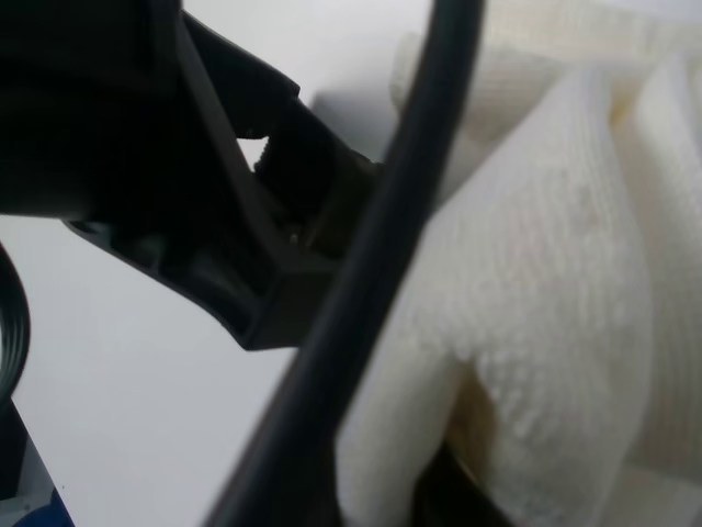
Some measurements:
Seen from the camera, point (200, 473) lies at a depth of 30 centimeters.
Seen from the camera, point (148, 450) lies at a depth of 33 centimeters.
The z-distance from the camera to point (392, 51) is 21 centimeters.
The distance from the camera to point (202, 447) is 30 centimeters.
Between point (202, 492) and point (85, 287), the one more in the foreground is point (202, 492).
